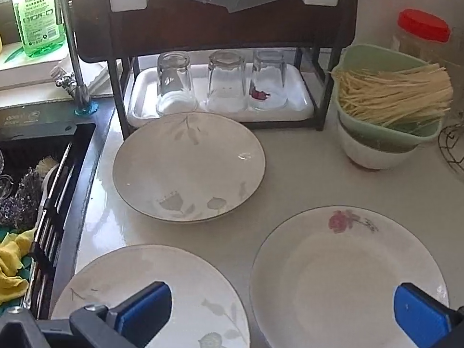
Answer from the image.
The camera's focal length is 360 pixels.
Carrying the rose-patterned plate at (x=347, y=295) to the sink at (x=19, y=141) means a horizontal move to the left in the frame.
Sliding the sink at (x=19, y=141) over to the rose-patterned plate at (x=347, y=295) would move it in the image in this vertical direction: down.
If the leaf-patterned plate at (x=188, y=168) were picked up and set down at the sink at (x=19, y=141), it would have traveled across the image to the left.
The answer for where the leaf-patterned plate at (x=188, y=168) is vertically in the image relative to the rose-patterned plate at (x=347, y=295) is up.
